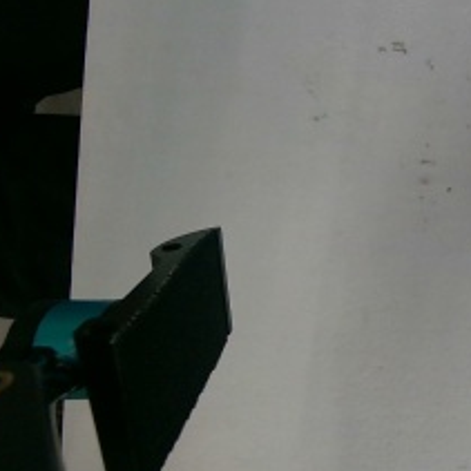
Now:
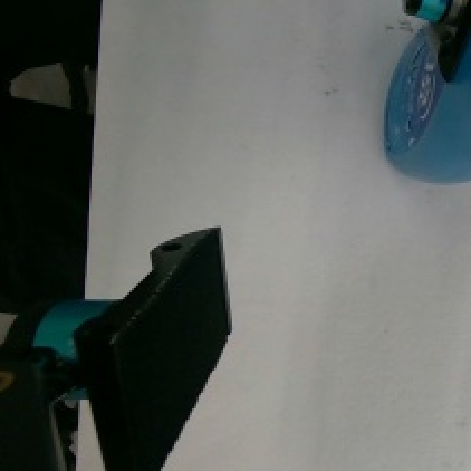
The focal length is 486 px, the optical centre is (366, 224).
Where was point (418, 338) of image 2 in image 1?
[415, 375]
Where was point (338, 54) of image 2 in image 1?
[327, 78]
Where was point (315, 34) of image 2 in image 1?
[304, 58]
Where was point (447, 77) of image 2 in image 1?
moved
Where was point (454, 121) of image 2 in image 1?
moved
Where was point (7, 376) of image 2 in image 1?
on the gripper
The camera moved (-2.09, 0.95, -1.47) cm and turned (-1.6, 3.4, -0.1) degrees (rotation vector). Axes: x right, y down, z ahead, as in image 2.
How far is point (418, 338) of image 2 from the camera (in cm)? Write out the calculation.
In image 1: (415, 375)
Lens distortion: small
Without the rotation = (415, 375) rotated by (1.6, -3.4, 0.1) degrees = (385, 360)
Parallax in x = 385 - 418 = -33 px
Pixels from centre = 385 - 366 = 19 px
Depth = (focal length × move right - pixels from centre × move ahead) / parallax = (486 × (-2.09) - 19 × (-1.47)) / (-33) = (-1015.74 - (-27.93)) / (-33) = -987.81 / (-33) = 29.9 cm
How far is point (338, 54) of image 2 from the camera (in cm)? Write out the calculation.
In image 1: (327, 78)
Lens distortion: small
Without the rotation = (327, 78) rotated by (1.6, -3.4, 0.1) degrees = (298, 62)
Parallax in x = 298 - 338 = -40 px
Pixels from centre = 298 - 366 = -68 px
Depth = (focal length × move right - pixels from centre × move ahead) / parallax = (486 × (-2.09) - (-68) × (-1.47)) / (-40) = (-1015.74 - 99.96) / (-40) = -1115.7 / (-40) = 27.9 cm
